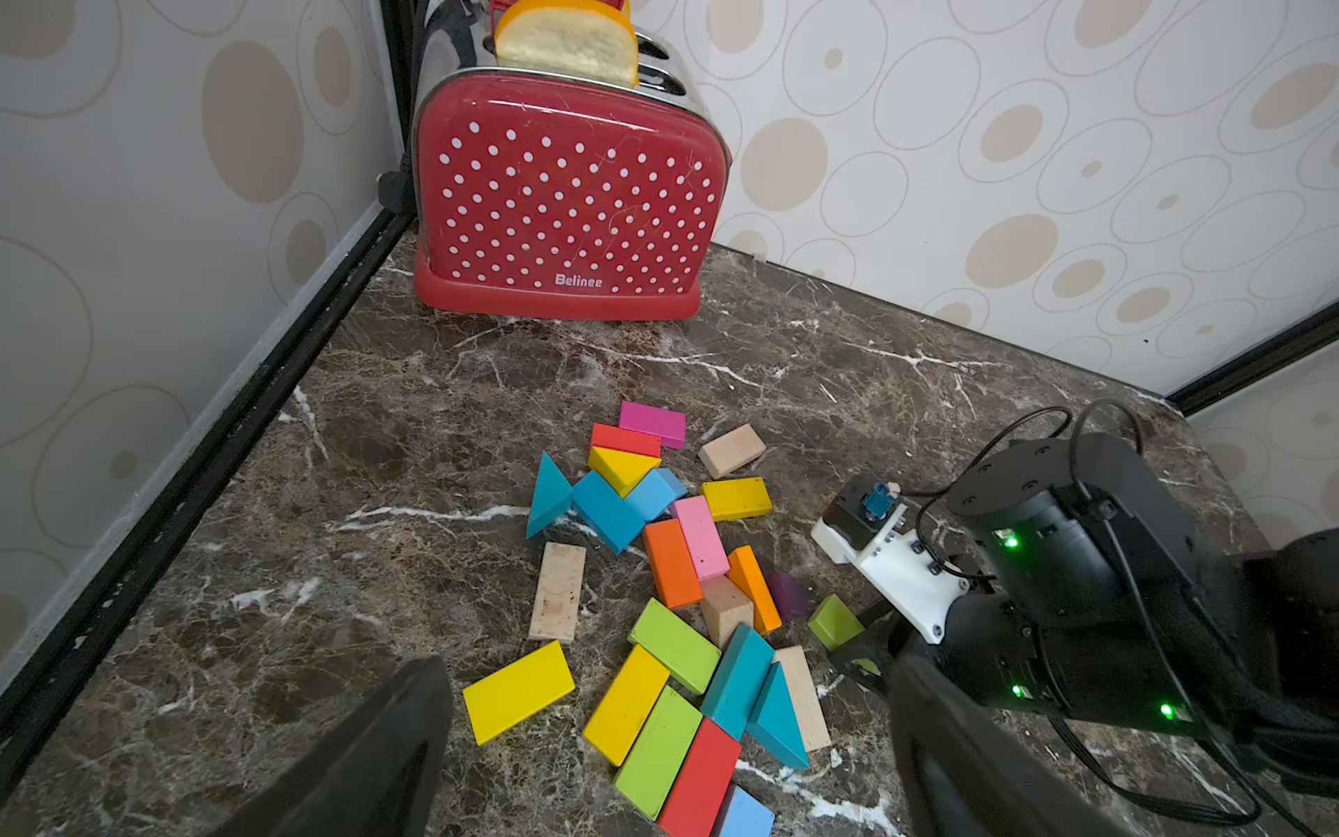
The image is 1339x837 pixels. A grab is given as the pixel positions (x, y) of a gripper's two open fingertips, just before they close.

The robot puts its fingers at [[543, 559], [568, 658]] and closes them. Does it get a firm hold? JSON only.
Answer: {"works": false, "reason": "too_narrow"}

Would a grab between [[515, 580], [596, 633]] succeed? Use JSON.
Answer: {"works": true}

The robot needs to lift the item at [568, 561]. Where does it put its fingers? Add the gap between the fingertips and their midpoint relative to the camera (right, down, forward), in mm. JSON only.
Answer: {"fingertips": [[509, 622], [590, 667]], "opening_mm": 61, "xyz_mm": [-76, 142, 312]}

